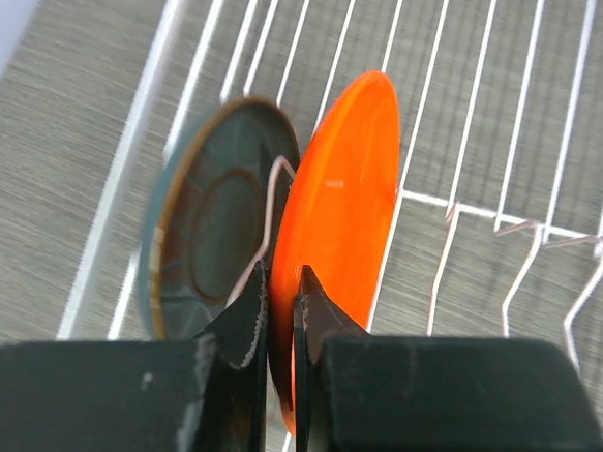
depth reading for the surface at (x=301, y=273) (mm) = 130
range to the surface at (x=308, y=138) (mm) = 275
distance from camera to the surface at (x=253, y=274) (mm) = 130
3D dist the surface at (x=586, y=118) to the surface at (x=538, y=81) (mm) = 40
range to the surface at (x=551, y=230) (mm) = 264
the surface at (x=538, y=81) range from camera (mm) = 276
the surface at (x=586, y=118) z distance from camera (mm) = 272
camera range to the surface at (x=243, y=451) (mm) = 62
